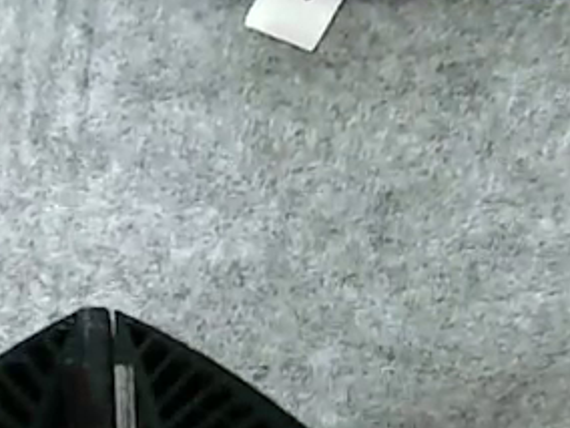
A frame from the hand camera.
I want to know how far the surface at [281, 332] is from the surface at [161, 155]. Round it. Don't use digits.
Five centimetres.
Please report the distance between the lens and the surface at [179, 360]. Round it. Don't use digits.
Twelve centimetres.
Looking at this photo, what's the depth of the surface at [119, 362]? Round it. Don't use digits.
Twelve centimetres.
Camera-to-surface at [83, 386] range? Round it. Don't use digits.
Twelve centimetres.
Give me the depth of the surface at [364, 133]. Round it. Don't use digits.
Eighteen centimetres.
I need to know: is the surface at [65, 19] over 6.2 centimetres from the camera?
Yep.
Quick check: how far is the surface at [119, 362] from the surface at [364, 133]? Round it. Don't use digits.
Eight centimetres.
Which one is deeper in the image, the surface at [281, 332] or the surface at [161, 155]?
The surface at [281, 332].
